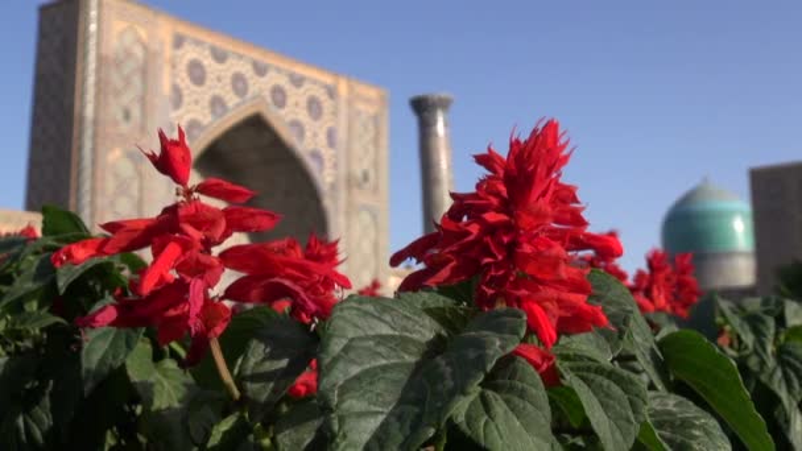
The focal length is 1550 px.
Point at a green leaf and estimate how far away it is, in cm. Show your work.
Position in the image: (627, 323)
Endpoints: (594, 269), (664, 389)
Span in the image = √((664 − 594)² + (389 − 269)²) = 139 px
True span ≈ 6.3 cm
Depth = focal length × true span / span in the image = 1550 × 6.3 / 139 = 70.3 cm
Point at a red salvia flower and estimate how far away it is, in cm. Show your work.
Position in the image: (173, 257)
Endpoints: (141, 326), (213, 178)
Span in the image = √((213 − 141)² + (326 − 178)²) = 165 px
True span ≈ 7.2 cm
Depth = focal length × true span / span in the image = 1550 × 7.2 / 165 = 67.6 cm
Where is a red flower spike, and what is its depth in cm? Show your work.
Position in the image: (517, 239)
Endpoints: (488, 149), (552, 344)
Span in the image = √((552 − 488)² + (344 − 149)²) = 205 px
True span ≈ 9.0 cm
Depth = focal length × true span / span in the image = 1550 × 9.0 / 205 = 68.0 cm
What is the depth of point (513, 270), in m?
0.68
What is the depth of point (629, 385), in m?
0.67
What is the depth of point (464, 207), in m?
0.68
